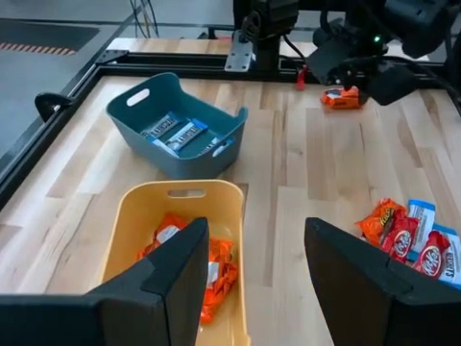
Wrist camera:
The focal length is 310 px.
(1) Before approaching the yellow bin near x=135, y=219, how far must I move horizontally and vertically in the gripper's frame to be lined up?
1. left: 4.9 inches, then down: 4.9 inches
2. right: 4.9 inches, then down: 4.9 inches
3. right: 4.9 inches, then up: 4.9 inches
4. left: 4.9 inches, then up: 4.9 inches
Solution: 1. left: 4.9 inches, then down: 4.9 inches
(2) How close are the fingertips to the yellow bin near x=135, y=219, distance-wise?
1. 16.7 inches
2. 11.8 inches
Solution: 2. 11.8 inches
